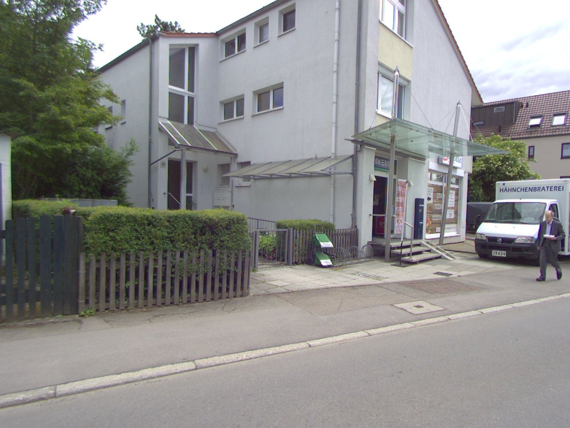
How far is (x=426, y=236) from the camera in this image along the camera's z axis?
15.1m

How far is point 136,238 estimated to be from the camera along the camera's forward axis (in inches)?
213

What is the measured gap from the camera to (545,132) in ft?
104

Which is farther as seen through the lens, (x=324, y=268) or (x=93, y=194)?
(x=93, y=194)

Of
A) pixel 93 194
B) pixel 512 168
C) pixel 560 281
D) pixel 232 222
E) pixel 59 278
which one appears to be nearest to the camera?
pixel 59 278

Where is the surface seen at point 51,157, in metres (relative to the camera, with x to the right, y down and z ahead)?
(-7.21, -1.67, 11.14)

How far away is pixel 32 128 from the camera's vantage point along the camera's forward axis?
10.9 m

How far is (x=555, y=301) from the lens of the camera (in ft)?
22.1

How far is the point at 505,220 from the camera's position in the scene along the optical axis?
11.6 metres

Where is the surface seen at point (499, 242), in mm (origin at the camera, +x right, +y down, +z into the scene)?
(6803, 877, 11339)

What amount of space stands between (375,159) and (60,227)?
9.82 m

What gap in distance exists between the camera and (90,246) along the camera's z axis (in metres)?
5.05

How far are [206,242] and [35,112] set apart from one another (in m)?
7.41

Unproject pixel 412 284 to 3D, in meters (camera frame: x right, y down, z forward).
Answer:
(2.67, 1.42, 7.45)

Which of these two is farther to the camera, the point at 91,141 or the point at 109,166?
the point at 109,166

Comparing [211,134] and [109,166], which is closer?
[109,166]

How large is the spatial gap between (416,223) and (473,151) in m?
12.4

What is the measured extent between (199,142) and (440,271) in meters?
9.78

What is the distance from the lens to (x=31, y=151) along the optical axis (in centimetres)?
950

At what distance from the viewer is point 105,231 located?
204 inches

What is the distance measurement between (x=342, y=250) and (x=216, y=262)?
551cm

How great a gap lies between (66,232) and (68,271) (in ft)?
1.64

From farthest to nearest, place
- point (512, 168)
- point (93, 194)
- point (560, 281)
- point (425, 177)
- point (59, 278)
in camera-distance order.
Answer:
point (512, 168)
point (425, 177)
point (93, 194)
point (560, 281)
point (59, 278)
